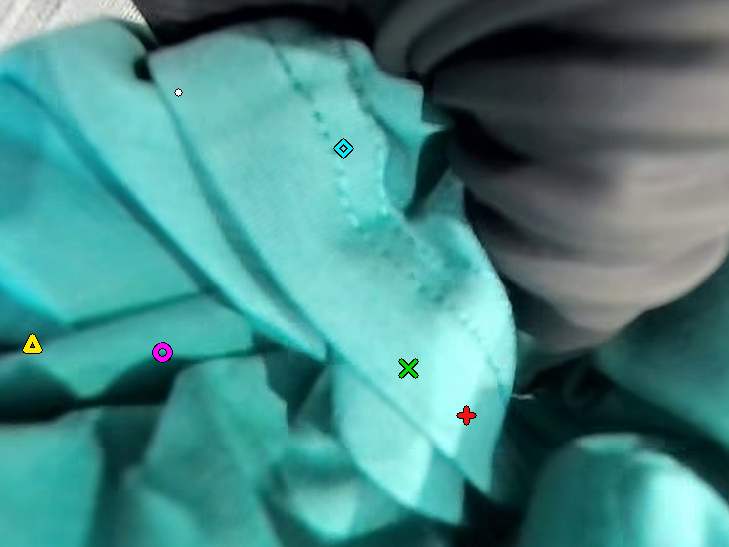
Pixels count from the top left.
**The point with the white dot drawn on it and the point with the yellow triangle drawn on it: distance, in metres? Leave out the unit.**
0.042

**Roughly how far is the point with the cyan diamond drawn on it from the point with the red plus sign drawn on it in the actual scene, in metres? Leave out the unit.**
0.044

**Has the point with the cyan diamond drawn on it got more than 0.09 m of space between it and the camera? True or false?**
False

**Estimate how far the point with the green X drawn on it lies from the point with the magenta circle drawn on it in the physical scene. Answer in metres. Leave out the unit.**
0.037

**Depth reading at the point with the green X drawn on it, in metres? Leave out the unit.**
0.060

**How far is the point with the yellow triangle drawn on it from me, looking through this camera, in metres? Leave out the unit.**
0.062

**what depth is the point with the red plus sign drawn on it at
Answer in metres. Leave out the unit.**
0.062

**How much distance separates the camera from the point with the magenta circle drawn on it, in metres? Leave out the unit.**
0.062

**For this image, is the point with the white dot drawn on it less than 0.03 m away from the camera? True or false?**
False

